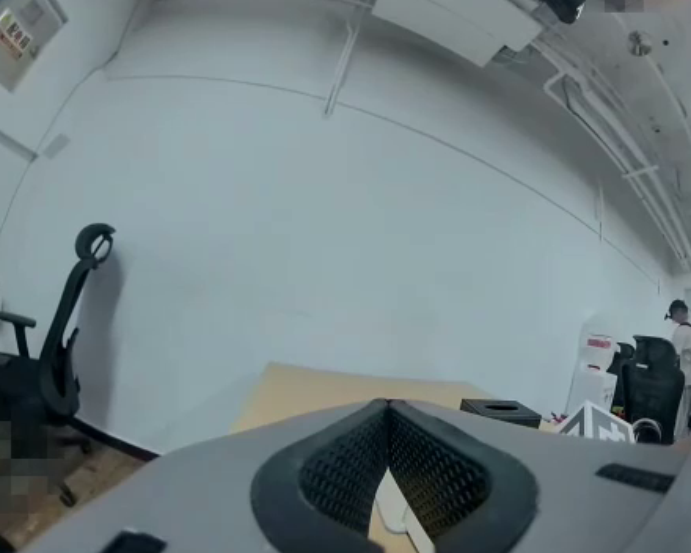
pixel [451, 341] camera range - 117 cm.
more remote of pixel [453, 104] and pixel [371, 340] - Pixel [453, 104].
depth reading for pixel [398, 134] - 121 cm.
